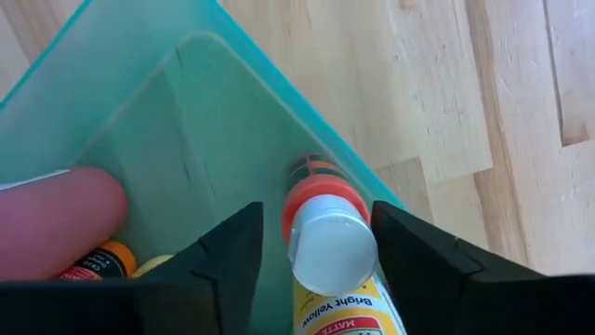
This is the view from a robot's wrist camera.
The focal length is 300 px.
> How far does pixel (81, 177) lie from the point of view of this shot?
Looks like 16.5cm.
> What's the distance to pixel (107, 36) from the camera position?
About 17.3cm from the camera.
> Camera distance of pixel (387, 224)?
9.3cm or so.
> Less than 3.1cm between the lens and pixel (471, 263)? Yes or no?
no
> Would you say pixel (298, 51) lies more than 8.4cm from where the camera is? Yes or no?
yes
